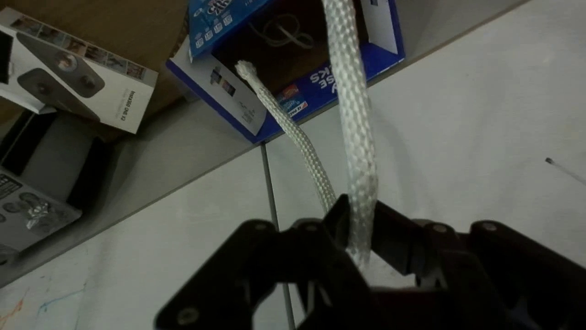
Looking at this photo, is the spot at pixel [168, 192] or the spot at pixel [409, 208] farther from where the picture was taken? When the spot at pixel [168, 192] and the spot at pixel [409, 208] are compared by camera distance, the farther is the spot at pixel [168, 192].
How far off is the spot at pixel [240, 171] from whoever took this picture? The camera is separated from the spot at pixel [240, 171] by 47.3 cm.
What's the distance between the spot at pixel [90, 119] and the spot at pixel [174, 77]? The spot at pixel [90, 119] and the spot at pixel [174, 77] sit about 19.2 cm from each other.
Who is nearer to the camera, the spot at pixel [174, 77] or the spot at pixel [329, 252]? Weighing the spot at pixel [174, 77] against the spot at pixel [329, 252] for camera distance, the nearer is the spot at pixel [329, 252].
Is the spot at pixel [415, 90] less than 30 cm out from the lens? No
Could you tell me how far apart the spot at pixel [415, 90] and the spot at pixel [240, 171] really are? The estimated distance from the spot at pixel [240, 171] to the spot at pixel [415, 90] is 25.3 cm.
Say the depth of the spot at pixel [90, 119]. The estimated depth of the spot at pixel [90, 119] from the camera is 66.8 cm.
